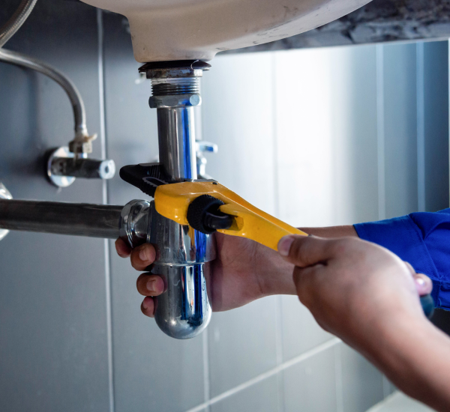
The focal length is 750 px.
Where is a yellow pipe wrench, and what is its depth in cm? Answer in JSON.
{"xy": [218, 212], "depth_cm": 60.9}
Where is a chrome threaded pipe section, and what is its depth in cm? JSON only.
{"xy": [171, 234], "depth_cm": 64.9}
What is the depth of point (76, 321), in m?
0.942
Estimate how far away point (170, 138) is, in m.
0.664
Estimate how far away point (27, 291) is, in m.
0.878
